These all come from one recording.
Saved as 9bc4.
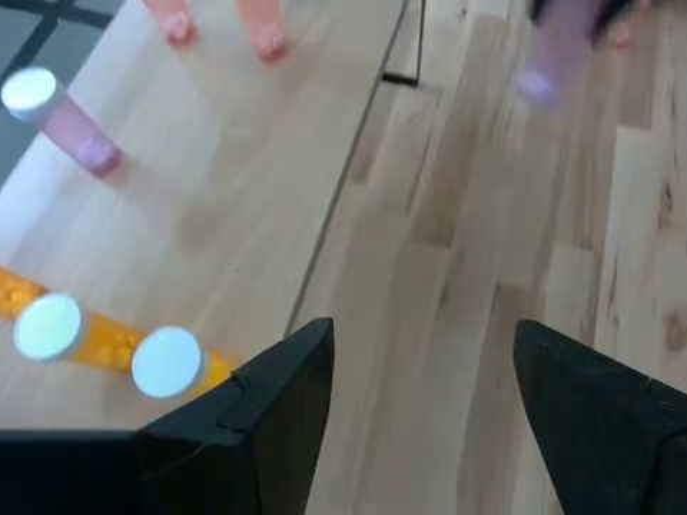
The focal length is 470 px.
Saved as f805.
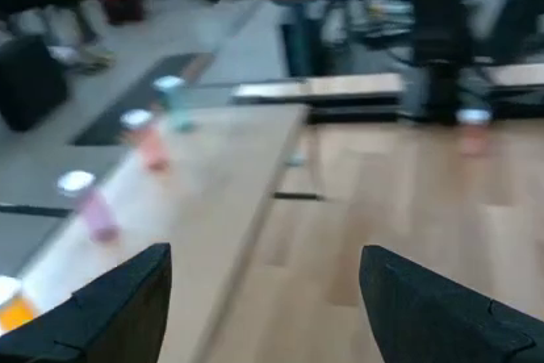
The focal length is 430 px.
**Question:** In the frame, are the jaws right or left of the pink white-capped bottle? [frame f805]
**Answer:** right

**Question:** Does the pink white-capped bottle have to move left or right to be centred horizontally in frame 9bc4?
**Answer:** right

